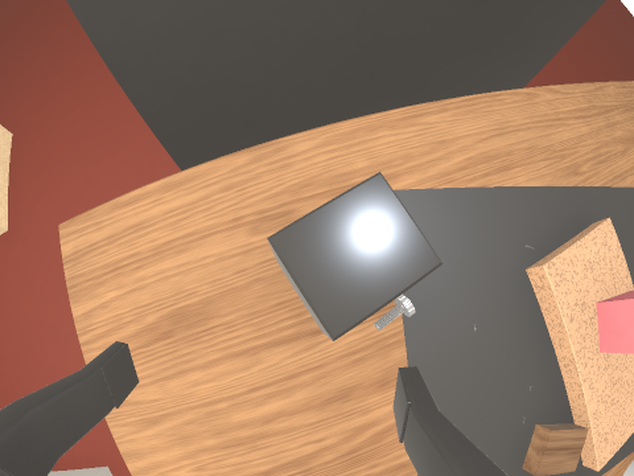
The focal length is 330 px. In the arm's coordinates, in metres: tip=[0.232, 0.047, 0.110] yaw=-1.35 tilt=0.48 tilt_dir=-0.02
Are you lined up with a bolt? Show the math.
Bolt: at (399, 308)
Going straight down, the gripper lands at: (273, 348)
Offset right in the image ≈ 0.069 m
Offset up in the image ≈ 0.025 m
Image right, in the arm's axes = (cos(yaw), sin(yaw)) = (cos(-1.35), sin(-1.35)) = (0.219, -0.976)
Image up, in the arm's axes = (-sin(yaw), cos(yaw)) = (0.976, 0.219)
Move = offset right · image right + offset up · image up = 0.069 · (0.219, -0.976) + 0.025 · (0.976, 0.219) = (0.040, -0.062) m
Target = tip + move = (0.232, 0.047) + (0.040, -0.062) = (0.272, -0.015) m
Distance to move = √(0.040² + (-0.062)²) = 0.074 m
Lined up (within 0.02 m)? 0.074 ≥ 0.02, so no
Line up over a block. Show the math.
Block: at (353, 255)
Going straight down, the gripper lands at: (273, 348)
Offset right in the image ≈ 0.033 m
Offset up in the image ≈ 0.044 m
Image right, in the arm's axes = (cos(yaw), sin(yaw)) = (cos(-1.35), sin(-1.35)) = (0.219, -0.976)
Image up, in the arm's axes = (-sin(yaw), cos(yaw)) = (0.976, 0.219)
Move = offset right · image right + offset up · image up = 0.033 · (0.219, -0.976) + 0.044 · (0.976, 0.219) = (0.050, -0.023) m
Target = tip + move = (0.232, 0.047) + (0.050, -0.023) = (0.282, 0.024) m
Distance to move = √(0.050² + (-0.023)²) = 0.055 m
Lined up already (within 0.02 m)? 0.055 ≥ 0.02, so no
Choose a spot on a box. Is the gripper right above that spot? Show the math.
Box: at (573, 333)
Going straight down, the gripper lands at: (273, 348)
Offset right in the image ≈ 0.195 m
Offset up in the image ≈ 0.003 m
Image right, in the arm's axes = (cos(yaw), sin(yaw)) = (cos(-1.35), sin(-1.35)) = (0.219, -0.976)
Image up, in the arm's axes = (-sin(yaw), cos(yaw)) = (0.976, 0.219)
Move = offset right · image right + offset up · image up = 0.195 · (0.219, -0.976) + 0.003 · (0.976, 0.219) = (0.046, -0.190) m
Target = tip + move = (0.232, 0.047) + (0.046, -0.190) = (0.278, -0.143) m
Distance to move = √(0.046² + (-0.190)²) = 0.195 m
Lined up (within 0.02 m)? 0.195 ≥ 0.02, so no
